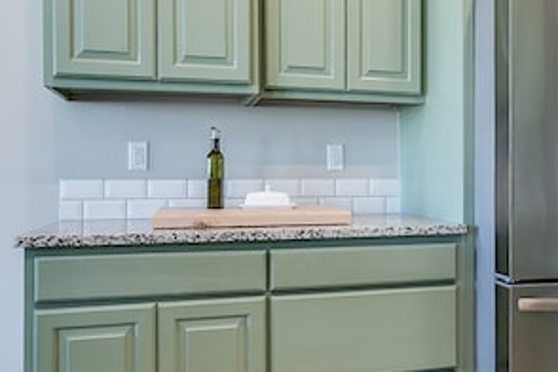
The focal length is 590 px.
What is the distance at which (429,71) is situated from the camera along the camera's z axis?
241cm

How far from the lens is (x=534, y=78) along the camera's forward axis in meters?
1.86

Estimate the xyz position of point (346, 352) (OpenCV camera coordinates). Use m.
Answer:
(0.24, 0.57, 2.02)

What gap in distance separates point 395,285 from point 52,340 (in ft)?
3.64

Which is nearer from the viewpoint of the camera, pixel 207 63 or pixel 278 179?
pixel 207 63

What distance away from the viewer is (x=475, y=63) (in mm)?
2093

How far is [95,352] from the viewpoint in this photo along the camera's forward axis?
6.21ft

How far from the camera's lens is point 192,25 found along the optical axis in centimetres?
218

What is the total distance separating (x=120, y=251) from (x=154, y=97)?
846 millimetres

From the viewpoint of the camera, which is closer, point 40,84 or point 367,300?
point 367,300

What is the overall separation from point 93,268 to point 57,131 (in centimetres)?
84

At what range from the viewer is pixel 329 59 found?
2373 millimetres

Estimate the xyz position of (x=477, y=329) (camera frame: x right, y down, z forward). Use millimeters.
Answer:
(735, 528, 2098)

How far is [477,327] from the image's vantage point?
82.6 inches

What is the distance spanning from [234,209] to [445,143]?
0.88m

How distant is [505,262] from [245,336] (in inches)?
35.5

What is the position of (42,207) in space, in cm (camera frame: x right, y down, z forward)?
(-93, 8, 250)

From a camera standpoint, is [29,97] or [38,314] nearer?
[38,314]

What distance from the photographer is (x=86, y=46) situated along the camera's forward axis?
2.14 m

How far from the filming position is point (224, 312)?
195 cm

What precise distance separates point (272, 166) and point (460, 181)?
87cm
